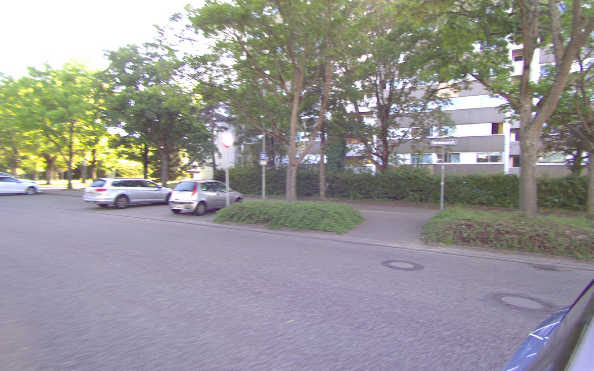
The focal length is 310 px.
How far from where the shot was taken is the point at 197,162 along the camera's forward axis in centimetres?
3950

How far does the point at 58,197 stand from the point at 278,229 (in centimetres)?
1836

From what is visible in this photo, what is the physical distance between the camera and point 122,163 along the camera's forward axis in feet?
124

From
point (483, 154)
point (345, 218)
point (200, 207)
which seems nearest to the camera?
point (345, 218)

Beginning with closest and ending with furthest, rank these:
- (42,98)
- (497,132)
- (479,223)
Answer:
1. (479,223)
2. (42,98)
3. (497,132)

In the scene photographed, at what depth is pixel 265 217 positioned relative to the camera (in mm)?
10398

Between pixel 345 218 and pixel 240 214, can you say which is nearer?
pixel 345 218

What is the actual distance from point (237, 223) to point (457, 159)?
30929 mm

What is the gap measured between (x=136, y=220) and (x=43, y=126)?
67.7 feet

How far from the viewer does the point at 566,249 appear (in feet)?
22.2

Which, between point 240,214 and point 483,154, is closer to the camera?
point 240,214

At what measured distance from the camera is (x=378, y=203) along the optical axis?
705 inches

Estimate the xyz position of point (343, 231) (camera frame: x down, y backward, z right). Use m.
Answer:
(1.43, -9.24, 1.52)

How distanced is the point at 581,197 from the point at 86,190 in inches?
917

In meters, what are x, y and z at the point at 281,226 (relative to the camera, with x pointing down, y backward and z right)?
(1.37, -9.88, -0.36)

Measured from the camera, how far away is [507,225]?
7.47 m

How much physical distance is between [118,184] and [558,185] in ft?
69.7

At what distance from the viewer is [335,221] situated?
31.2ft

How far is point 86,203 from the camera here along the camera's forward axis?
54.1ft

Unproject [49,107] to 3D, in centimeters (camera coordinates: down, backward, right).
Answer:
(-593, -2540, -2015)

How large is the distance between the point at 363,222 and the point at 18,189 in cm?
2524

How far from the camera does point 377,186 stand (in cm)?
1852

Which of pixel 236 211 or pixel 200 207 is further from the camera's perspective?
pixel 200 207
